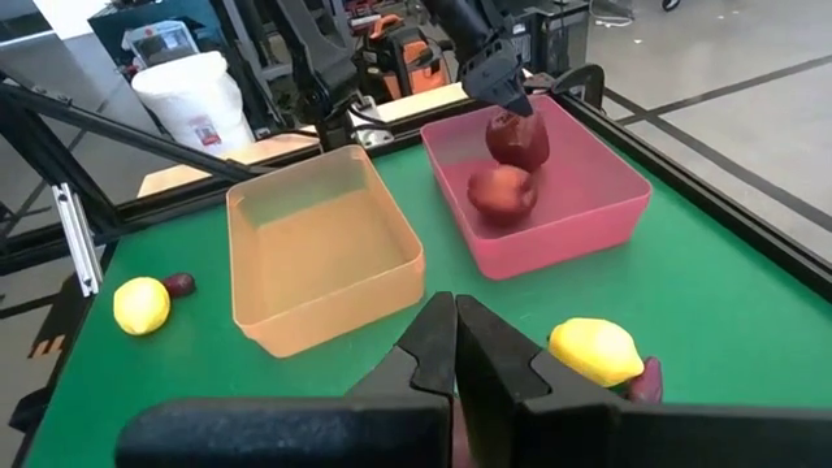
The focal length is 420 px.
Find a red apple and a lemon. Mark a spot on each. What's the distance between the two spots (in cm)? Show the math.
Red apple: pixel (501, 186), depth ≈ 45.2 cm
Lemon: pixel (139, 299), depth ≈ 45.2 cm
Gap in the image plane ≈ 40.8 cm
Depth gap = 45.2 − 45.2 = 0.0 cm
Total distance = √(gap in the image plane² + depth gap²) = √(40.8² + 0.0²) = 40.8 cm
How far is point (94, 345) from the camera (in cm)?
47.1
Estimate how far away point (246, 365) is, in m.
0.417
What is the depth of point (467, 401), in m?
0.087
